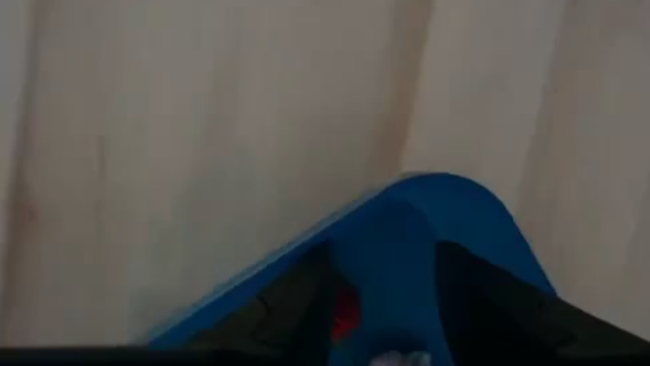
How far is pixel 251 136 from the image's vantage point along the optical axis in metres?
0.161

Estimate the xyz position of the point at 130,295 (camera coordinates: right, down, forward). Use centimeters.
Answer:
(-7.3, 4.2, 16.6)

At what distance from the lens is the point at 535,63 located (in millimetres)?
157

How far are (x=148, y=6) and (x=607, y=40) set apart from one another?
16.9 centimetres

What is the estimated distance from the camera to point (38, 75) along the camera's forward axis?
0.528 feet

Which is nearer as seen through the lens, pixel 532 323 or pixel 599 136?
pixel 532 323

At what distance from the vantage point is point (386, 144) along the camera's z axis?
0.524 feet

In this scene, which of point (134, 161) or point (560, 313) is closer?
point (560, 313)

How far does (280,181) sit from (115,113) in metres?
0.065

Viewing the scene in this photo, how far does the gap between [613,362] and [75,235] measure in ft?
0.565

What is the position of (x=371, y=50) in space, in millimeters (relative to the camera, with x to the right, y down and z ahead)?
(17, -48, 158)

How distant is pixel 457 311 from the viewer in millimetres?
88

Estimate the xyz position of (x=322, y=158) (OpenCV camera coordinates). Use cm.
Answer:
(-0.1, -0.9, 16.1)

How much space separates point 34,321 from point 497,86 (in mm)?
195

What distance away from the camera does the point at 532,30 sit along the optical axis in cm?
15.6

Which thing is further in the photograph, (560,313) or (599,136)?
(599,136)

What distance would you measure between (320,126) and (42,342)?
0.134 meters

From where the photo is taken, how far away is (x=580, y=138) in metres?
0.158

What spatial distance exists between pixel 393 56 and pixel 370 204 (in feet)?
0.179

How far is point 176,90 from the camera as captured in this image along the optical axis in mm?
160

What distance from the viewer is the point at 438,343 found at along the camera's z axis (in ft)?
0.533
